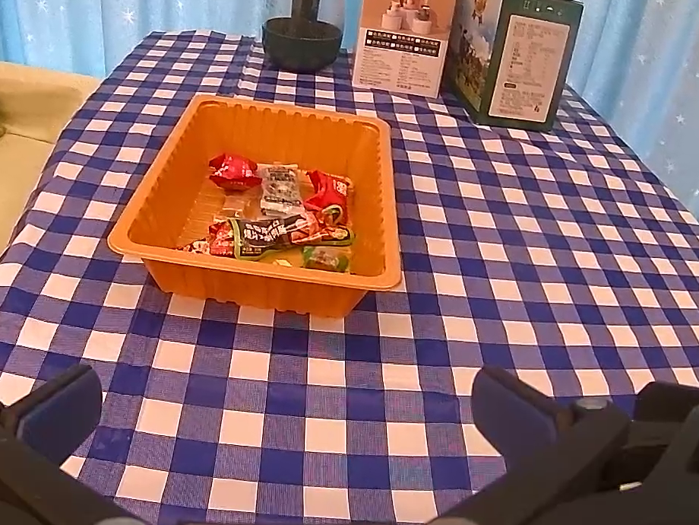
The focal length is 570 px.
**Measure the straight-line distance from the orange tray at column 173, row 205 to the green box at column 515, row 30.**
0.502 m

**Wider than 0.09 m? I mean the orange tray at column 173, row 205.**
yes

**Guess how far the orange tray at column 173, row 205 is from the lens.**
0.504 m

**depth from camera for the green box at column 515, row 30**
0.677 m

